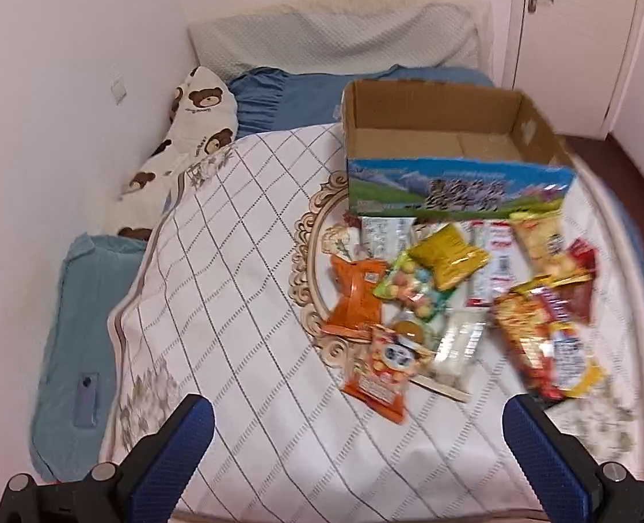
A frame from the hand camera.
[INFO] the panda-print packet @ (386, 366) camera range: 36 centimetres
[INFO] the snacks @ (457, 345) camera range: 35 centimetres
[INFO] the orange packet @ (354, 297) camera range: 41 centimetres
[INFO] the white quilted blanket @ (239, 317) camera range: 42 centimetres
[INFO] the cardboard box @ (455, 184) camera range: 40 centimetres
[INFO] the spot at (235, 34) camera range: 147 centimetres
